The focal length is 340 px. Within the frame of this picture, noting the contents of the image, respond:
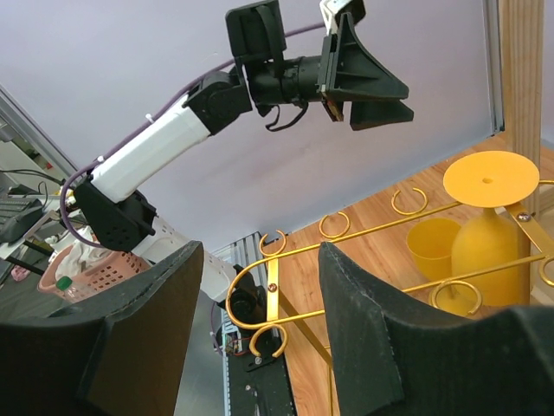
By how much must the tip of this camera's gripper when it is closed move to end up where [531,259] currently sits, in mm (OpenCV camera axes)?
(199, 21, 101)

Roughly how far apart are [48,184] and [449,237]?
0.866 metres

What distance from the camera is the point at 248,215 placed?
950 mm

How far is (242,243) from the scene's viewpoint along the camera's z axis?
0.975 meters

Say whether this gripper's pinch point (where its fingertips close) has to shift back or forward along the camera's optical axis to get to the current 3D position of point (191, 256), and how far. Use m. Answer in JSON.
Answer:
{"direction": "back", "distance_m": 0.022}

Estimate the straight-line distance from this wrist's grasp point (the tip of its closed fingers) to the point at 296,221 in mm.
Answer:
841

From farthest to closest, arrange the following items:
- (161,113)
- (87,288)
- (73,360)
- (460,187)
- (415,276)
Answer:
(87,288) → (415,276) → (161,113) → (460,187) → (73,360)

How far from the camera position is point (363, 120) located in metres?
0.427

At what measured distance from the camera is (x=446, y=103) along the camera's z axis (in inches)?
33.71

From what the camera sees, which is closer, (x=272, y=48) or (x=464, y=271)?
(x=464, y=271)

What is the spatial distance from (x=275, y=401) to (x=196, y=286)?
1.800 feet

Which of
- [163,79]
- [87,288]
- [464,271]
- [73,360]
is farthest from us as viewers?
[87,288]

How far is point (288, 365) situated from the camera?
24.97 inches

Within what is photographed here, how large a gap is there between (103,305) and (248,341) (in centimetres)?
67.4

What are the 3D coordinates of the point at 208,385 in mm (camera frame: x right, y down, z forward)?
(-134, 361, 674)

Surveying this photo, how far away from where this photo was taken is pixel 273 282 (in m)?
0.342

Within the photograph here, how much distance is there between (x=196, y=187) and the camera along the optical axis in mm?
877

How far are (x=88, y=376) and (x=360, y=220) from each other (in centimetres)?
81.9

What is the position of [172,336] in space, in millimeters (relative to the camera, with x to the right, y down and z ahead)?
(-32, 41, 105)

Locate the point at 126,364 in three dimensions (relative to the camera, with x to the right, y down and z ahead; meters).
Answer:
(-0.033, 0.035, 0.073)

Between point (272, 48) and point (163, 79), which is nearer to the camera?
point (272, 48)

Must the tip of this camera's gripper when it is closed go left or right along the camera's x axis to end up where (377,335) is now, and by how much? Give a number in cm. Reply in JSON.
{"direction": "right", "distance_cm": 2.7}

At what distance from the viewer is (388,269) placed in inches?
27.40

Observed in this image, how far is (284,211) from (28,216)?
0.613 meters

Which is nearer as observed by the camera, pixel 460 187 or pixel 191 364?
pixel 460 187

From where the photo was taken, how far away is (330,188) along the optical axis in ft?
3.091

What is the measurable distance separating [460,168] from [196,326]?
693 mm
